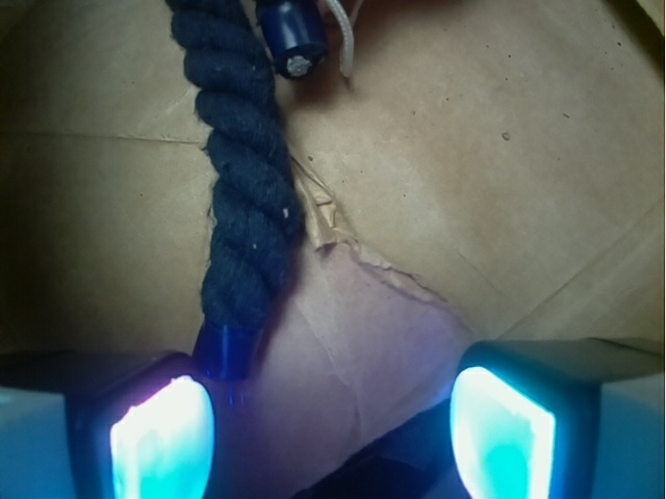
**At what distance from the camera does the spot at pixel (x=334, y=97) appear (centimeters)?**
The depth is 8.6 centimeters.

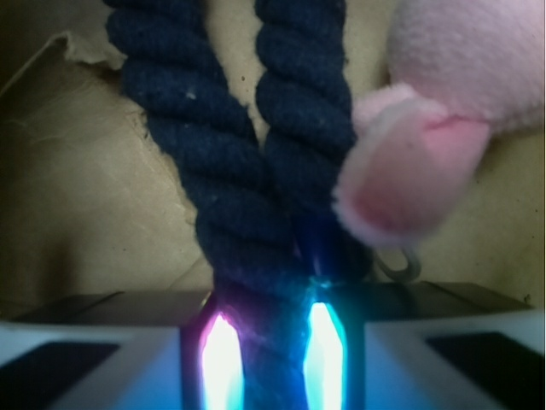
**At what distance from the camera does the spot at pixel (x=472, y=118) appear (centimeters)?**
The depth is 4.3 centimeters.

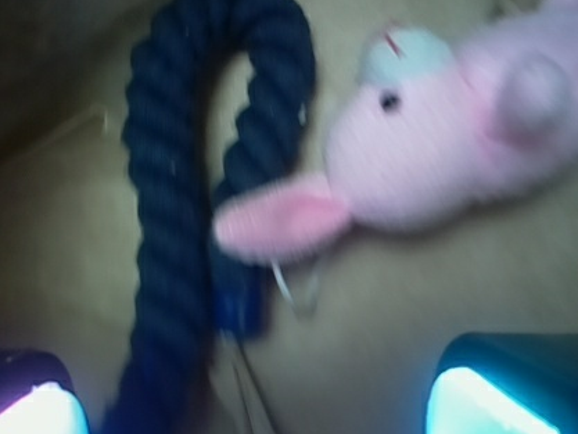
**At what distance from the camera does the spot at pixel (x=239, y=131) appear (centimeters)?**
The depth is 11.6 centimeters.

